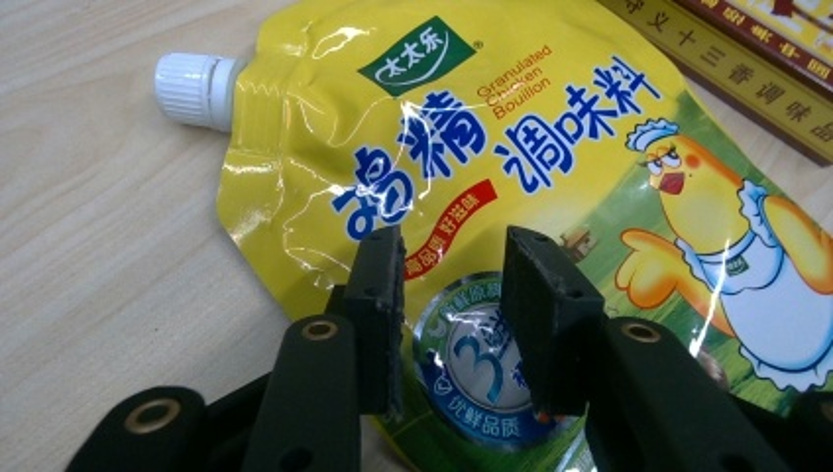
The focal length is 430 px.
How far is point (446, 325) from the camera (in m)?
0.10
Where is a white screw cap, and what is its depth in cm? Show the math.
Pixel: (195, 89)
Edge pixels: (155, 81), (230, 95)
Apparent size = √((230 - 155)² + (95 - 81)²) = 76 px
Real size ≈ 2.2 cm
Depth = focal length × real size / apparent size = 430 × 2.2 / 76 = 12.4 cm
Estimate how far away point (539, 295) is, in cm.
7.6
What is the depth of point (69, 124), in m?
0.13
